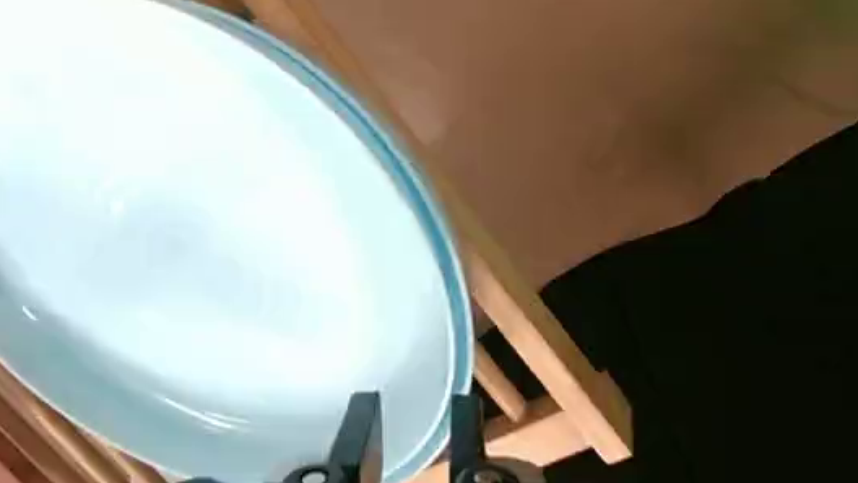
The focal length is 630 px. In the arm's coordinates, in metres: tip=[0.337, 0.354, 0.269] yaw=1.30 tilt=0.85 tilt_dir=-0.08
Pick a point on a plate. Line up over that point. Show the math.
Plate: at (186, 238)
Spot straight below the gripper: (393, 283)
Offset right in the image ≈ -0.063 m
Offset up in the image ≈ -0.013 m (measured parallel to the ground, though from here the point appears above the landing spot)
Image right, in the arm's axes = (cos(yaw), sin(yaw)) = (cos(1.30), sin(1.30)) = (0.267, 0.964)
Image up, in the arm's axes = (-sin(yaw), cos(yaw)) = (-0.964, 0.267)
Move = offset right × image right + offset up × image up = -0.063 × (0.267, 0.964) + (-0.013) × (-0.964, 0.267) = (-0.004, -0.064) m
Target = tip + move = (0.337, 0.354) + (-0.004, -0.064) = (0.333, 0.290) m
Distance to move = √((-0.004)² + (-0.064)²) = 0.064 m
Lined up before moving (within 0.02 m)? 0.064 ≥ 0.02, so no
